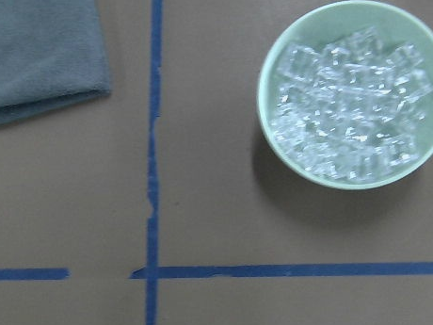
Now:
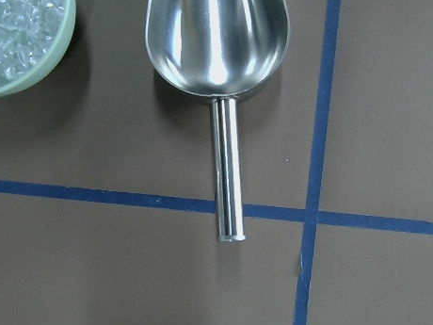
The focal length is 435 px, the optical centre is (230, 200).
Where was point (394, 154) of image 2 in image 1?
out of view
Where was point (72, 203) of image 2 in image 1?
[422, 277]
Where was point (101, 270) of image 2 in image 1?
out of view
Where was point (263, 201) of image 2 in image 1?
out of view
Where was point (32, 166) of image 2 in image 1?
[377, 245]
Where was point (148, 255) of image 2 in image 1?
out of view
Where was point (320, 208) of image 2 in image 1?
out of view
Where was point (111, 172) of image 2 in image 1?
out of view
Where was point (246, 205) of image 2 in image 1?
out of view
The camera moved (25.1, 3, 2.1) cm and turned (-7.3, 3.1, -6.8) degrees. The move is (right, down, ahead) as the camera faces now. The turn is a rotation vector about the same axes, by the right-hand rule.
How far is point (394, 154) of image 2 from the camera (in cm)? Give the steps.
Match in image 1: out of view, so can't triangulate
Depth ≈ 32.8 cm
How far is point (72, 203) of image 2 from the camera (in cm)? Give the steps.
Match in image 1: (422, 277)
Lens distortion: small
Corrected for the turn = (422, 277) rotated by (7.3, -3.1, 6.8) degrees = (385, 240)
Shift in x = 385 − 72 = 313 px
Pixels from centre = 385 − 230 = 155 px
Depth = (focal length × move right − pixels from centre × move ahead) / shift = (435 × 25.1 − 155 × 2.1) / 313 = (10918.5 − 325.5) / 313 = 10593 / 313 = 33.8 cm
